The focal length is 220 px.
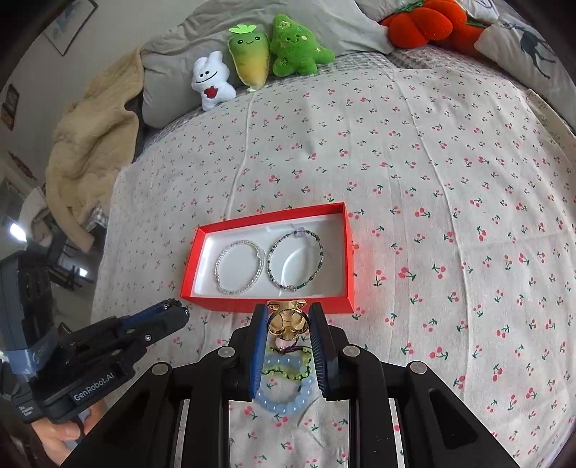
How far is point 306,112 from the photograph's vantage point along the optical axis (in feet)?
1.071

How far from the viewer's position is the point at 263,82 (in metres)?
0.478

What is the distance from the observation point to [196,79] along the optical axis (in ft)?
1.485

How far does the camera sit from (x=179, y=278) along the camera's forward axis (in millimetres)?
302

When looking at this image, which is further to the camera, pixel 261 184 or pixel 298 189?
pixel 261 184

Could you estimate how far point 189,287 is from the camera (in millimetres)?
235

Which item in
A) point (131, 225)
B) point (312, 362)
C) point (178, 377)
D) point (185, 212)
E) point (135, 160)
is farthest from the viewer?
point (135, 160)

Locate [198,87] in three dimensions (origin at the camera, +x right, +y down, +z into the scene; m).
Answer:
(-0.262, -0.477, 0.468)

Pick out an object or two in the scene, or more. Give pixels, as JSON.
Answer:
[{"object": "yellow-green carrot plush", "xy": [250, 59]}, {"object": "pale blue bead bracelet", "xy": [284, 396]}, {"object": "beige fleece blanket", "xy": [90, 143]}, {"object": "gold mouse-head ring", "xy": [288, 318]}]

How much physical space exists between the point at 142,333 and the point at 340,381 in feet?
0.436

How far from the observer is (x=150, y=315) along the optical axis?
156 mm

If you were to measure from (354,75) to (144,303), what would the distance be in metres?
0.580

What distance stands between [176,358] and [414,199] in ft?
1.201

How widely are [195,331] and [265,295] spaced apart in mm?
125

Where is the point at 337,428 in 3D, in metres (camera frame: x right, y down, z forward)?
(0.045, 0.163, 0.155)

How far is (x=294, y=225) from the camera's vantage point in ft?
0.753

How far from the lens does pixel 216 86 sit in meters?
0.469

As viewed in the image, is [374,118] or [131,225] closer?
[374,118]
